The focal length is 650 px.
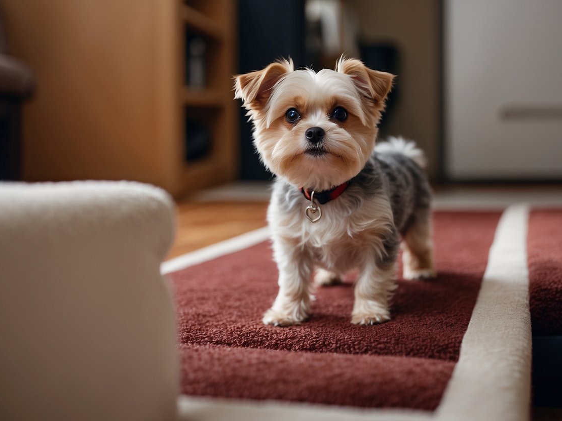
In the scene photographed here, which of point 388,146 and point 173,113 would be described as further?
point 173,113

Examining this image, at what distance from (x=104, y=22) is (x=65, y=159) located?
2.64ft

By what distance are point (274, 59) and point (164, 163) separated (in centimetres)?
128

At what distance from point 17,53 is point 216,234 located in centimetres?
181

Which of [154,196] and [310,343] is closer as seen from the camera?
[154,196]

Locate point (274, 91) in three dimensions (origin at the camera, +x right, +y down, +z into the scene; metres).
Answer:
(-0.01, -0.24, 1.34)

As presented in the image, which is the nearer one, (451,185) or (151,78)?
(151,78)

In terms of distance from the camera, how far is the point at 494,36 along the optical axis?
5.17 meters

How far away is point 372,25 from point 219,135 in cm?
183

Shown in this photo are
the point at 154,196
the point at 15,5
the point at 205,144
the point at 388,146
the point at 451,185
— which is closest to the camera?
the point at 154,196

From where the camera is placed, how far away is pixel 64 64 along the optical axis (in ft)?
11.8

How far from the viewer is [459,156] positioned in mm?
5390

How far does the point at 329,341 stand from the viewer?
1159mm

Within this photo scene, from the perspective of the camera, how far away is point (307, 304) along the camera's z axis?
4.50 ft

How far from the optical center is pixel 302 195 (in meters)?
1.36

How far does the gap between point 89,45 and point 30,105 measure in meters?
0.49

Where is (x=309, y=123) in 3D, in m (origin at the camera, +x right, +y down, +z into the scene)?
(0.06, -0.17, 1.30)

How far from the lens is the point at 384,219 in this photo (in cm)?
132

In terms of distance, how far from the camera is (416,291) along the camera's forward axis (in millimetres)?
1563

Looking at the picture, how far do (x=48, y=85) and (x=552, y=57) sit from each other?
12.2 ft

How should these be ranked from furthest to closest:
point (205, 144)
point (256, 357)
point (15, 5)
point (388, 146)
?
1. point (205, 144)
2. point (15, 5)
3. point (388, 146)
4. point (256, 357)

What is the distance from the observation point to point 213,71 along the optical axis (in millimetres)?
4577

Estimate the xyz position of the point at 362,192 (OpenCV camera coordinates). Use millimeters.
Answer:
(165, -36, 1328)
